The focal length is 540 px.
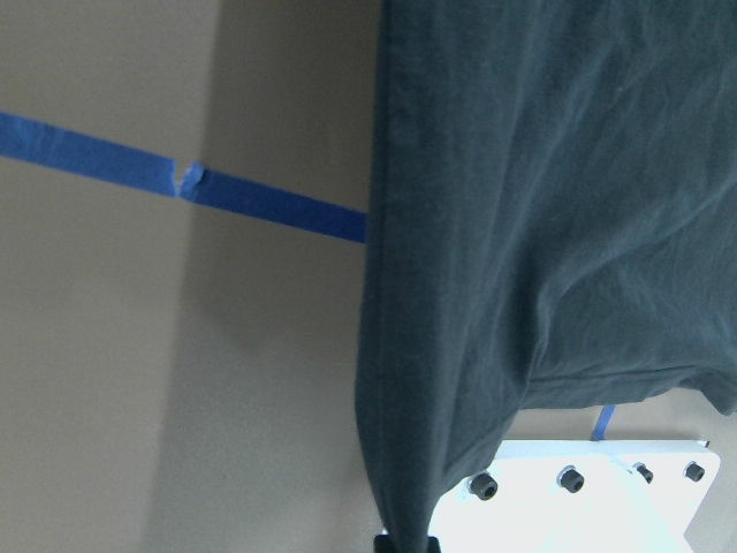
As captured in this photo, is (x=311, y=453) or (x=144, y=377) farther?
(x=311, y=453)

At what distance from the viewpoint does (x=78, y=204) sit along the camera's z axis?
0.449 ft

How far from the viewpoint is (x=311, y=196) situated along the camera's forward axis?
16.5 centimetres

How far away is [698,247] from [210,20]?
24.3cm

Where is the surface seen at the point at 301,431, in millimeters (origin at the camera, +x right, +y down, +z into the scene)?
(-25, 55, 196)

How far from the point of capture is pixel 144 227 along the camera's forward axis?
146 millimetres

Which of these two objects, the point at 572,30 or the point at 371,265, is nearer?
the point at 371,265

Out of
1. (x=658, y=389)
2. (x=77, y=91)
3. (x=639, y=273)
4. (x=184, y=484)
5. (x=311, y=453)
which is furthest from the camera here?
(x=658, y=389)

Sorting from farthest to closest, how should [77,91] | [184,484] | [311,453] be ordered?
[311,453]
[184,484]
[77,91]

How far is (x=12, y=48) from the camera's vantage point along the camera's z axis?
0.119 m

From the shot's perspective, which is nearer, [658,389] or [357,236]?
[357,236]

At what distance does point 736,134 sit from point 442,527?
21.8 cm

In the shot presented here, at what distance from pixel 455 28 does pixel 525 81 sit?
0.135 feet

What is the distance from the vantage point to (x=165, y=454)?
0.570 ft

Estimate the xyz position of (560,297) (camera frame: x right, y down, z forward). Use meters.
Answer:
(0.080, 0.008, 0.226)

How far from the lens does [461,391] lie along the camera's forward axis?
0.197 m

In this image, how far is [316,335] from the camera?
18.4 centimetres

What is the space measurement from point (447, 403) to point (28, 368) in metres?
0.116

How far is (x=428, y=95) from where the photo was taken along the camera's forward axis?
5.90 inches

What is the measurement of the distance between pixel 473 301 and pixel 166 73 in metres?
0.115

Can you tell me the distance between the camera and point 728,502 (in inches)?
15.99

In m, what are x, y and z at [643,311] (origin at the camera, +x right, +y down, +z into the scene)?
(0.128, 0.015, 0.249)

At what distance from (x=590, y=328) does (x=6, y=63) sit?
0.225 meters
